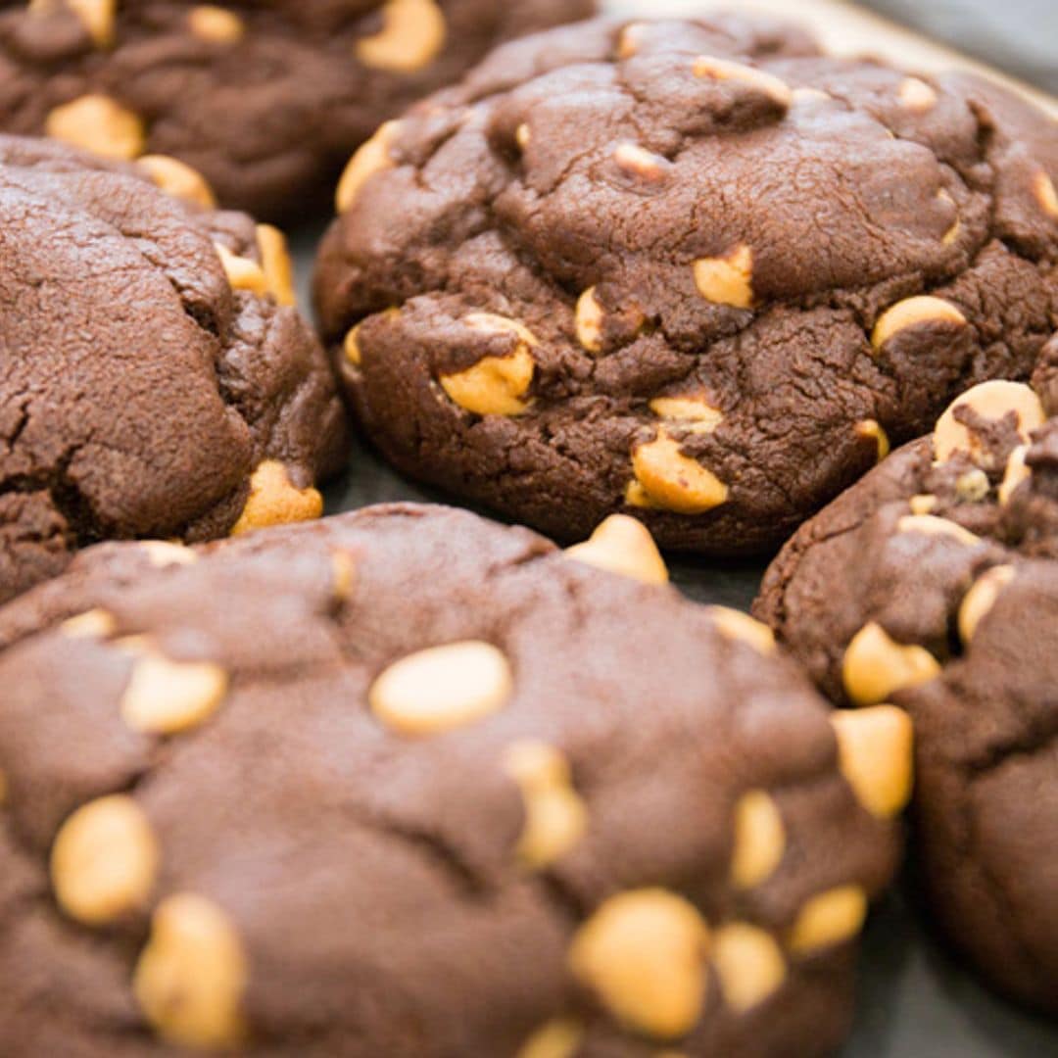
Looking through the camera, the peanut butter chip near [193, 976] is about 12.4 cm away.
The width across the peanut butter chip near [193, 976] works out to 1.1 cm.
